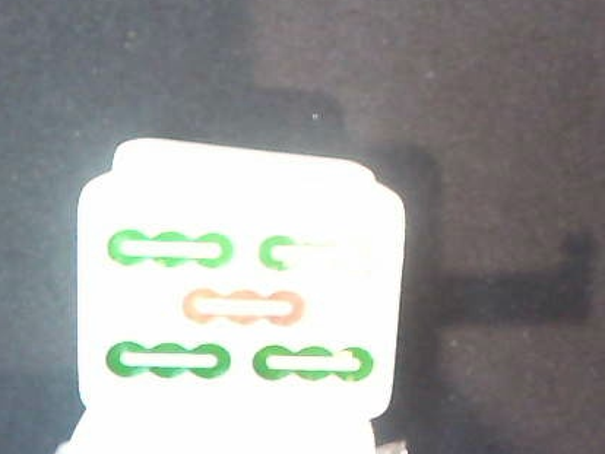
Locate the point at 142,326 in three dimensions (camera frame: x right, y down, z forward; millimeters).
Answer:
(-23, 14, 94)

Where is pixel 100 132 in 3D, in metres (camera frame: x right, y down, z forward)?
(-0.040, -0.019, 0.131)

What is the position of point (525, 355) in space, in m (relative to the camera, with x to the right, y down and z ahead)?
(0.048, 0.028, 0.146)

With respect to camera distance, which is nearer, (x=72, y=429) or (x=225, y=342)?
(x=225, y=342)

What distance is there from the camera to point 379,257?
95 millimetres

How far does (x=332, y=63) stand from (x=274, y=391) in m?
0.067

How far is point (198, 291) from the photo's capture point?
0.307 feet

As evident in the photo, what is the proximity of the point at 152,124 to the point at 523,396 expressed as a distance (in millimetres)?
99

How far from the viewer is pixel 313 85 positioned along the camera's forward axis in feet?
0.434

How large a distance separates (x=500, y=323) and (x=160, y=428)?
80 mm

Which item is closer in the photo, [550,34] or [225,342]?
[225,342]

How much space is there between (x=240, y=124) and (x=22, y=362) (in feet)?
0.221

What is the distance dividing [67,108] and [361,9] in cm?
6.1

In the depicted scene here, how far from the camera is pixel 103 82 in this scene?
130mm

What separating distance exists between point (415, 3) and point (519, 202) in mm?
46

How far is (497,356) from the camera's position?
145 millimetres

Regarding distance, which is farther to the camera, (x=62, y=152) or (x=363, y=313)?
(x=62, y=152)

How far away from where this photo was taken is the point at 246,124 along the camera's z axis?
0.133 meters

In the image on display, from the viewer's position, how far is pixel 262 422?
0.320 feet

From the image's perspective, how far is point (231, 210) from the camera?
0.303ft

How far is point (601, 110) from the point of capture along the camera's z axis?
0.449 feet
